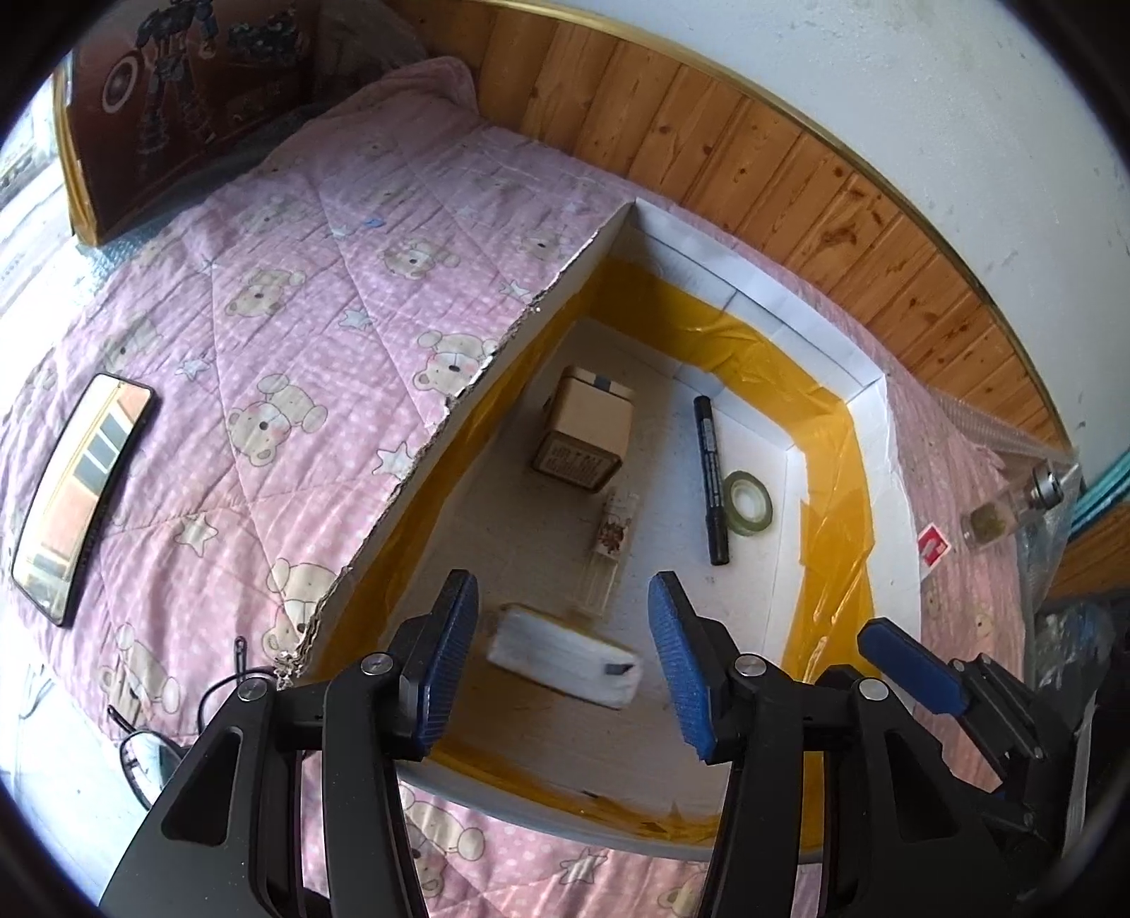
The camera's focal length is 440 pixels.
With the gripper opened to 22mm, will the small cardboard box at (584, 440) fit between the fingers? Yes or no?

No.

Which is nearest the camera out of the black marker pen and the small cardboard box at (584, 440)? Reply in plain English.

Going with the small cardboard box.

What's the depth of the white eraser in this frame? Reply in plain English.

209mm from the camera.

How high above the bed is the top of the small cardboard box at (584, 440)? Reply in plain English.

It reaches 46mm.

